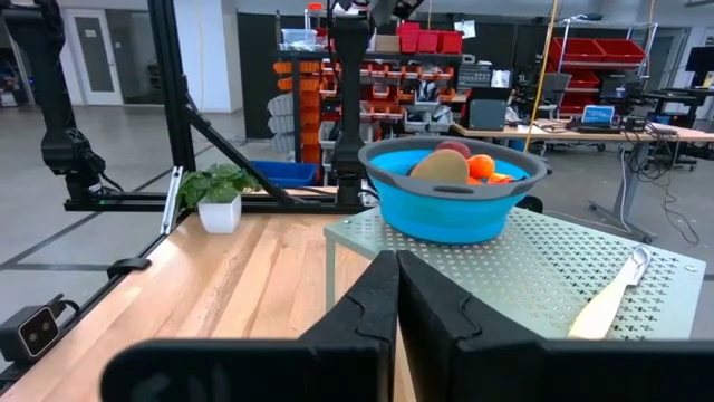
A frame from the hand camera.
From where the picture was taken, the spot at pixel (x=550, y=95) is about 142.0 in away.
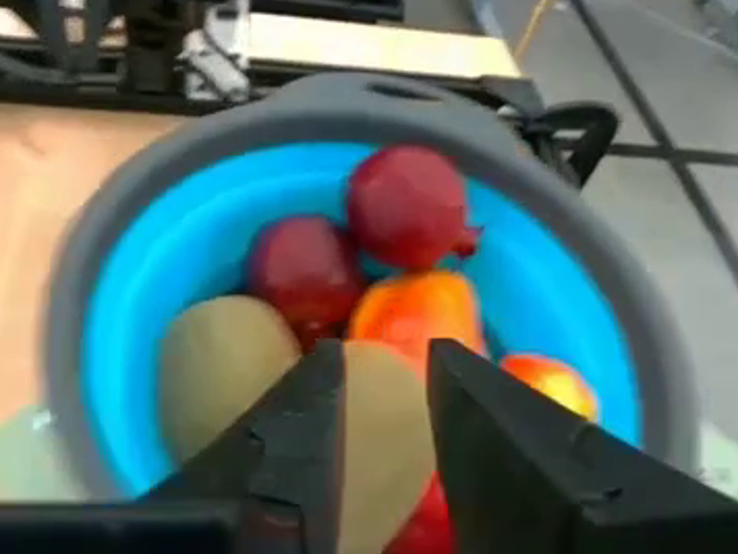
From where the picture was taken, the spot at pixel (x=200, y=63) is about 23.6 in away.
